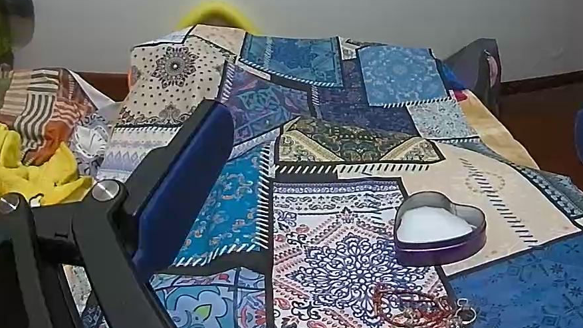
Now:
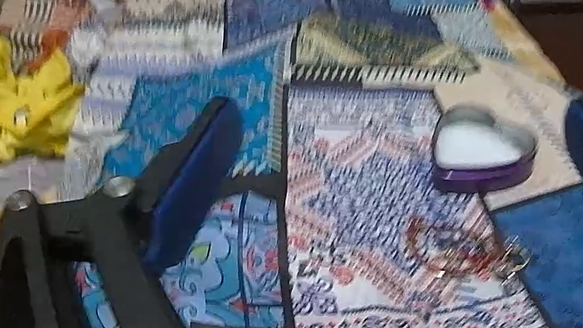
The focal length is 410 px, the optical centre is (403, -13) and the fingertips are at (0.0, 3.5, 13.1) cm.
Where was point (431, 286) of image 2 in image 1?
out of view
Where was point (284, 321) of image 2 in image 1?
out of view
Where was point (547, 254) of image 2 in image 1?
[493, 310]
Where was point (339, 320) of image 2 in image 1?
out of view
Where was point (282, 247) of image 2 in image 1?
[269, 307]
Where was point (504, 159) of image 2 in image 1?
[458, 234]
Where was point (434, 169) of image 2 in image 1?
[397, 245]
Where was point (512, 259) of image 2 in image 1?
[462, 316]
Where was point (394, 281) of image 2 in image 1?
out of view
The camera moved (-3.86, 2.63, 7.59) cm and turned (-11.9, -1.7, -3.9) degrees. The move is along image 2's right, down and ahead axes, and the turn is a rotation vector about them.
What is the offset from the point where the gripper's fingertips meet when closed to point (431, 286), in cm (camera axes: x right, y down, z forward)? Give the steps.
In image 1: out of view, so can't triangulate
Depth ≈ 23.4 cm
Right of the camera ≈ 2.0 cm
Down from the camera ≈ 21.3 cm
From the fingertips = (right, down, depth) - fingertips = (2.0, 21.3, 23.4) - (0.0, 3.5, 13.1) = (2.0, 17.8, 10.3) cm
Between the fingers? no
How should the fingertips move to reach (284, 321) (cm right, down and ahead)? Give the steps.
In image 1: out of view, so can't triangulate
Depth ≈ 18.7 cm
Right of the camera ≈ -7.5 cm
Down from the camera ≈ 21.1 cm
From the fingertips = (right, down, depth) - fingertips = (-7.5, 21.1, 18.7) - (0.0, 3.5, 13.1) = (-7.5, 17.6, 5.6) cm
Between the fingers? no
